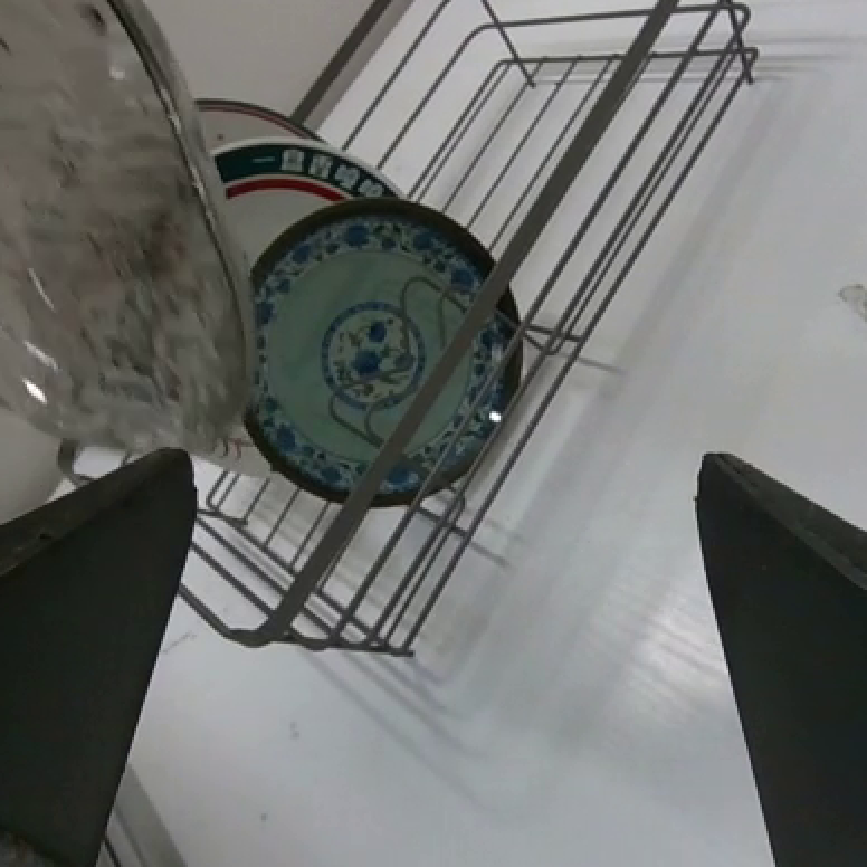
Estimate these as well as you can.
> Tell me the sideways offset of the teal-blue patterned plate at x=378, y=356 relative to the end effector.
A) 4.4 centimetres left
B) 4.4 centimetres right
A
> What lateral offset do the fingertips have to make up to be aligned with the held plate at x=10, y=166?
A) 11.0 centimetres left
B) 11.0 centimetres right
A
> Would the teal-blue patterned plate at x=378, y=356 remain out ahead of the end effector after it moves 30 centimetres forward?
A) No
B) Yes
A
